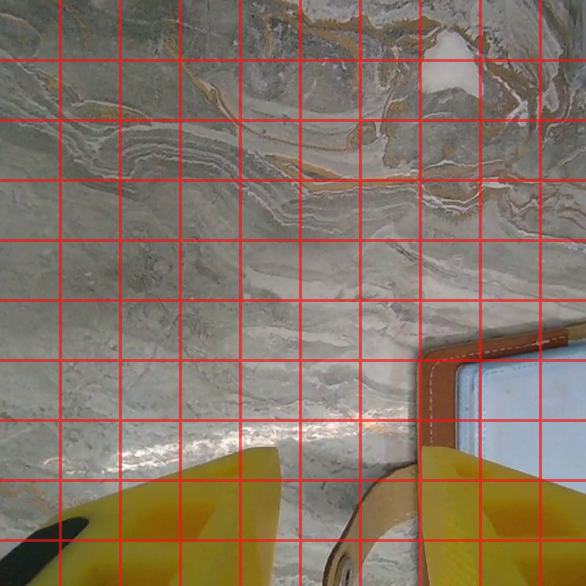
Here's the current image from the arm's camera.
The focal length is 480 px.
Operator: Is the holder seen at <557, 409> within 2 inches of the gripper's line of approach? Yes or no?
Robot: No
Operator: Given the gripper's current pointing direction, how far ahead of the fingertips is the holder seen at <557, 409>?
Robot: 2.5 inches
